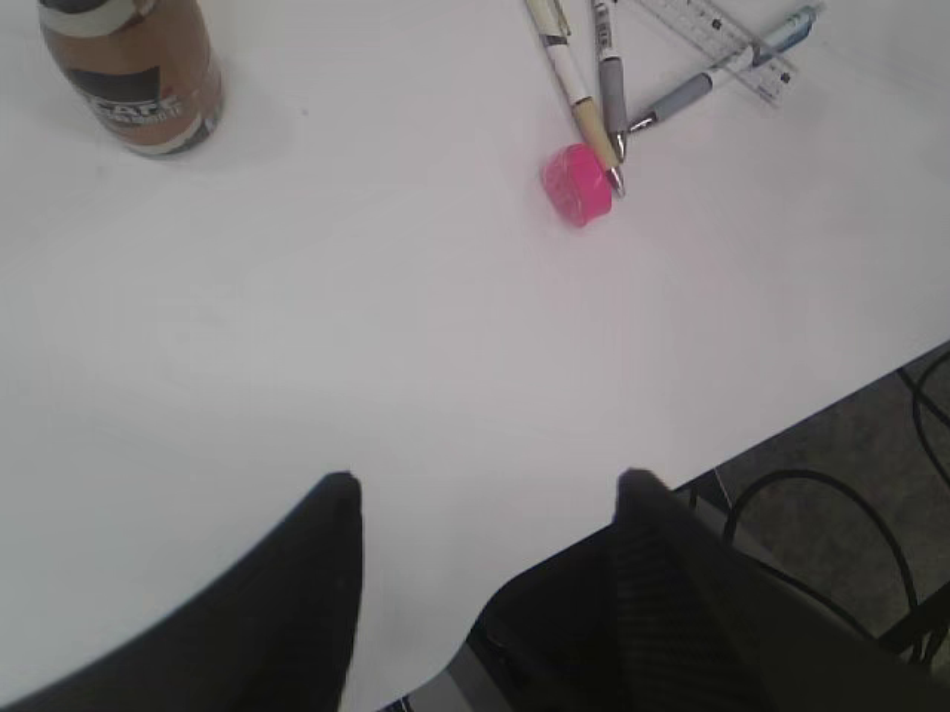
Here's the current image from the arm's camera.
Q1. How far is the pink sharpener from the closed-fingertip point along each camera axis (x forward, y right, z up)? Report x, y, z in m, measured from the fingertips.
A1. 0.238, 0.044, 0.108

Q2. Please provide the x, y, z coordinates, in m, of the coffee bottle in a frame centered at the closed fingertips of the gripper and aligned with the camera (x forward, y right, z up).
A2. 0.141, -0.123, 0.129

